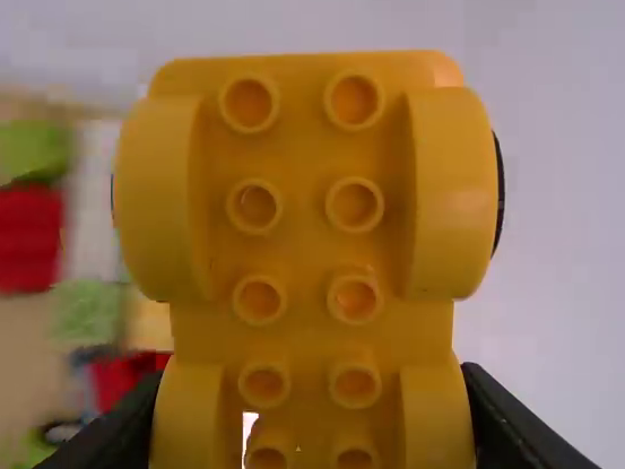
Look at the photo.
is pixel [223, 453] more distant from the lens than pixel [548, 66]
no
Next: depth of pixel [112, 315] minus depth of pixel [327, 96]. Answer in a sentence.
That's about 175 millimetres.
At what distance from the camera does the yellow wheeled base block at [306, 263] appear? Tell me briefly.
77 millimetres, roughly.
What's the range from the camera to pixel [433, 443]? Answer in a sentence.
It's 62 millimetres away.
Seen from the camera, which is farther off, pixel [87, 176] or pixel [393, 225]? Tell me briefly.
Pixel [87, 176], I'd say.
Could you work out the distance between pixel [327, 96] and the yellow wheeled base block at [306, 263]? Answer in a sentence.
I'd say 28 millimetres.
